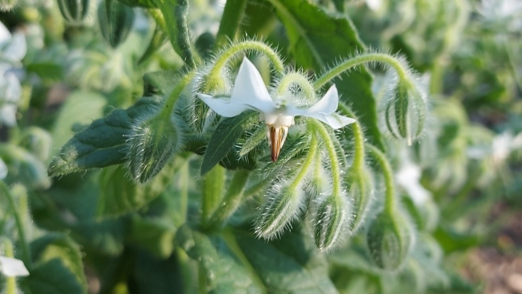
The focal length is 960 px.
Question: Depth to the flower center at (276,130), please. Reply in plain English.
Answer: Measured from the camera, the flower center at (276,130) is 15.4 cm away.

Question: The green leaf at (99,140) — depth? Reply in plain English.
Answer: Relative to the camera, the green leaf at (99,140) sits at a depth of 17.5 cm.

